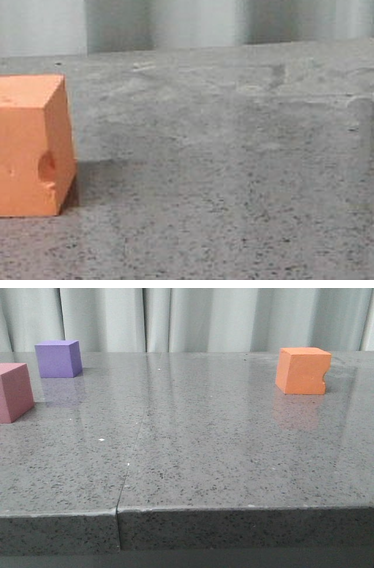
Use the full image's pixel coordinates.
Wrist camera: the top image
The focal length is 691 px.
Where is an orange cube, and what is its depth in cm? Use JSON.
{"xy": [5, 145], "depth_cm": 36.0}
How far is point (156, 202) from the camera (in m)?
0.386
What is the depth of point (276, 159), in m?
0.432
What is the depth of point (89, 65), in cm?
67.7
